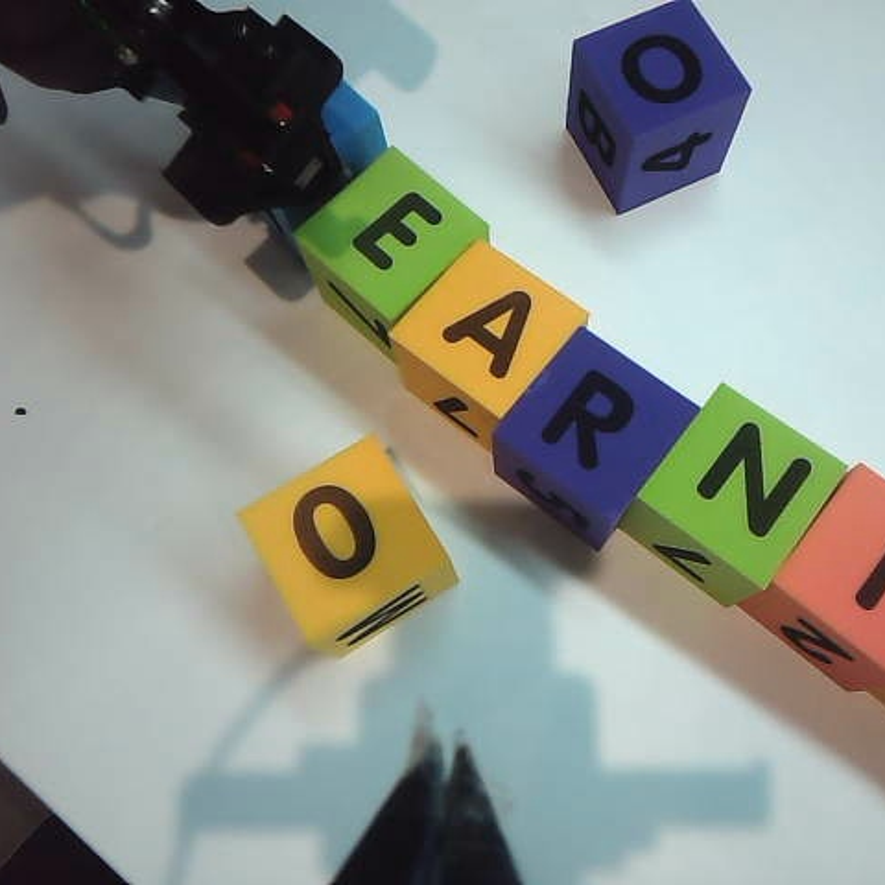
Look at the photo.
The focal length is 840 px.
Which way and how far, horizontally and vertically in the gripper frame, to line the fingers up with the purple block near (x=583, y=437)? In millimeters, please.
right: 24 mm and down: 48 mm
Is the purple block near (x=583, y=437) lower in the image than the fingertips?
no
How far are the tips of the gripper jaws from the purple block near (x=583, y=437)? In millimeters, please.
160 mm
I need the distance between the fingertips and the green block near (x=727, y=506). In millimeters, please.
160 mm
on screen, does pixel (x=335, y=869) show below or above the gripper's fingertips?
below
